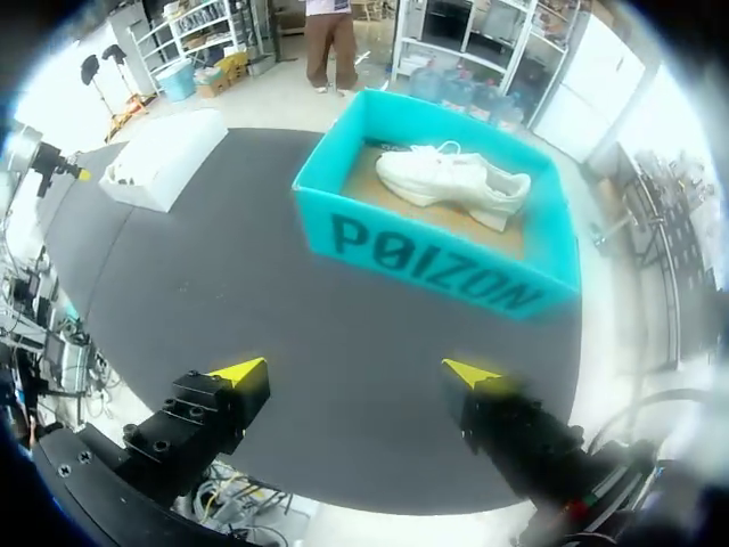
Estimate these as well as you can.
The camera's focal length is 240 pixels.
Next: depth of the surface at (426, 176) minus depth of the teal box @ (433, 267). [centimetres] 6.5
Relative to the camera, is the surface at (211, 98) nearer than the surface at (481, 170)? No
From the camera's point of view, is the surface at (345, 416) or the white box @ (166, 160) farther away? white box @ (166, 160)
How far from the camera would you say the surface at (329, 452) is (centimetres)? 29.1
